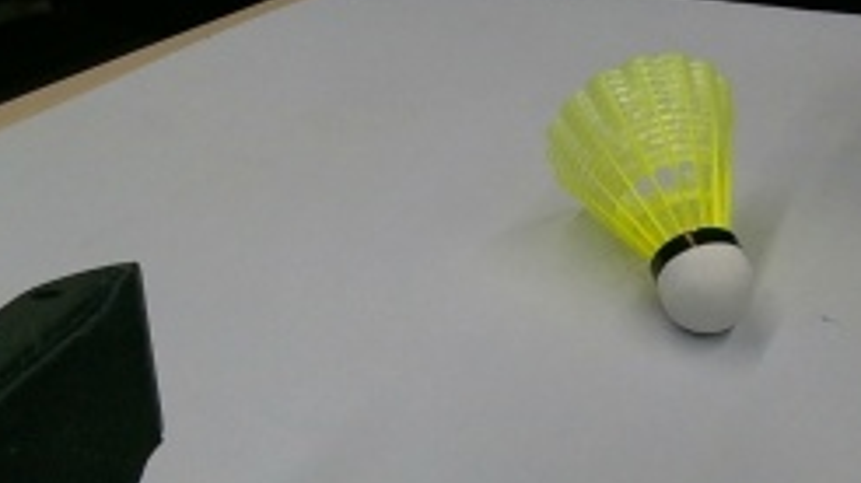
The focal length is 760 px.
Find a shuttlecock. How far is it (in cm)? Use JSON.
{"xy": [638, 131], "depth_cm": 23.1}
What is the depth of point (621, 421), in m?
0.199
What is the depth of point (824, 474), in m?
0.182
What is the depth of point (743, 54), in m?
0.395
